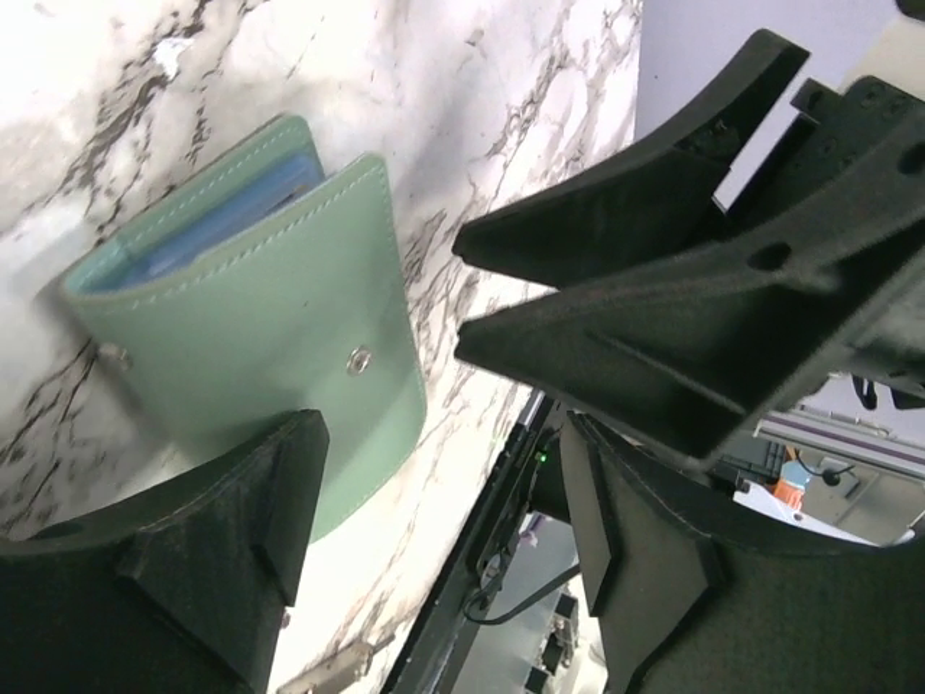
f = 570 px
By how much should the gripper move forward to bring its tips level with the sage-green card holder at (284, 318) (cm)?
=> About 0.9cm
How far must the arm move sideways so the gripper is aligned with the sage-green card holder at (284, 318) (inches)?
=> Left 1.4in
